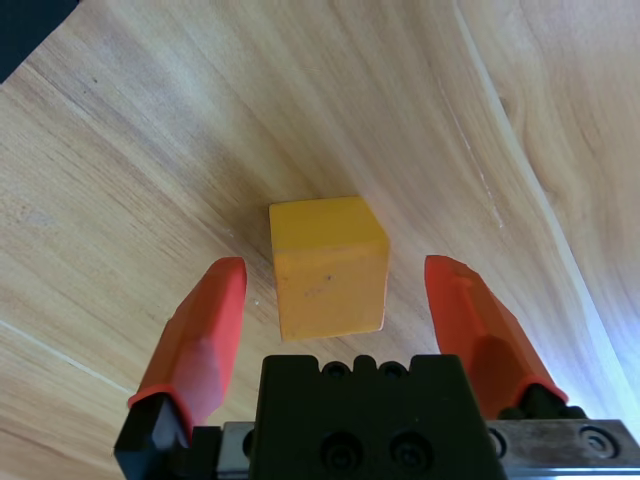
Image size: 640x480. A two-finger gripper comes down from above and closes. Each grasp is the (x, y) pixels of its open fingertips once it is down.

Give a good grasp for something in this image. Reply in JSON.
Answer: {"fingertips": [[222, 261], [408, 245]]}

